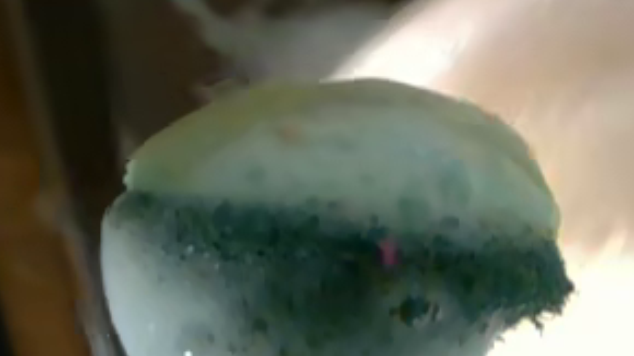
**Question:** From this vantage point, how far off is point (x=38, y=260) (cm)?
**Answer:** Around 19.2 cm.

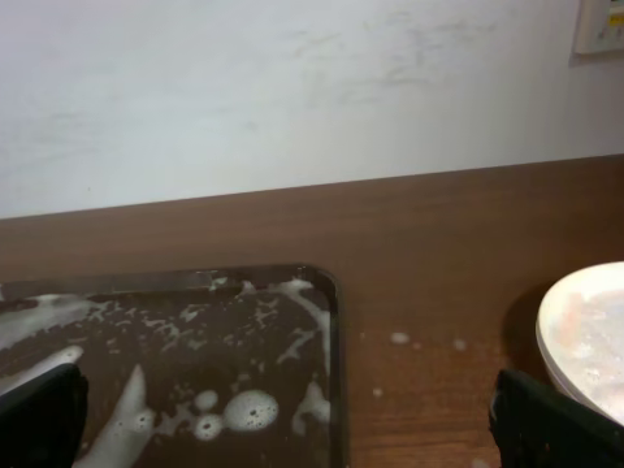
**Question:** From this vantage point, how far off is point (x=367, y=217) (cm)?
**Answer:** Around 52.2 cm.

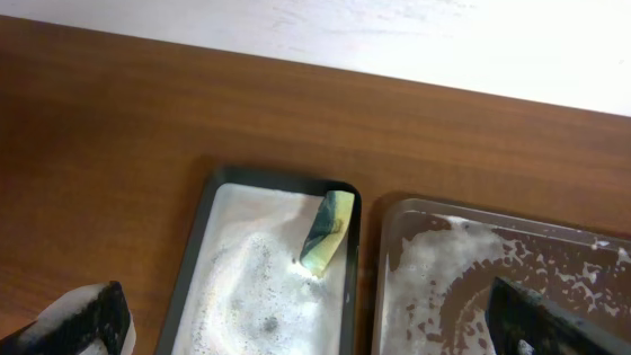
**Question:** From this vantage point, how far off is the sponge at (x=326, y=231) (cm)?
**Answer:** Around 40.8 cm.

